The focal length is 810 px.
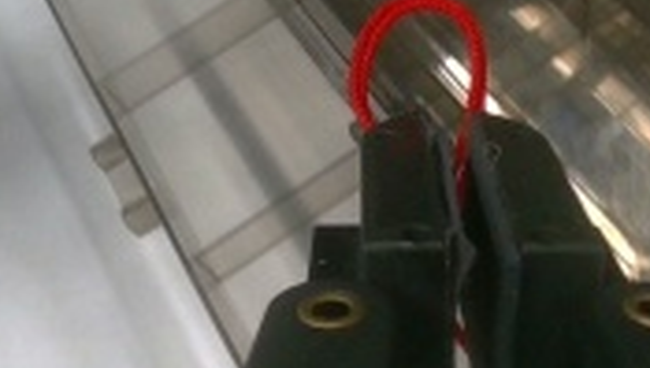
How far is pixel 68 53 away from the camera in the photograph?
1.241 ft

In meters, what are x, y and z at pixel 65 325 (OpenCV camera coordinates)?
(-0.097, 0.053, 0.312)

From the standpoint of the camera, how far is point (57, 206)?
0.339 metres

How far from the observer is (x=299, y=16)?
1.023 feet

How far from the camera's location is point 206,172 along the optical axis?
1.080 feet

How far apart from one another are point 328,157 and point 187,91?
0.246ft

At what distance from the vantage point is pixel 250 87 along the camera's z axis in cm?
34.4

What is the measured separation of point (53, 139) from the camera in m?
0.356

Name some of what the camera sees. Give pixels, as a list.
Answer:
- red rubber band [425, 57]

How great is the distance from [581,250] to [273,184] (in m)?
0.248

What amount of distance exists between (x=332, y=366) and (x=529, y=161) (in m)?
0.040

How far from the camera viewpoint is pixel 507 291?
0.078 meters

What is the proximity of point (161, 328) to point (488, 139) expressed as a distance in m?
0.225

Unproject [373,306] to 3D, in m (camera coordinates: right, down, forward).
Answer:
(0.004, 0.011, 0.072)

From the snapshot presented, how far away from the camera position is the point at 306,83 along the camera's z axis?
0.339 meters

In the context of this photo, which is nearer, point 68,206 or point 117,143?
point 117,143
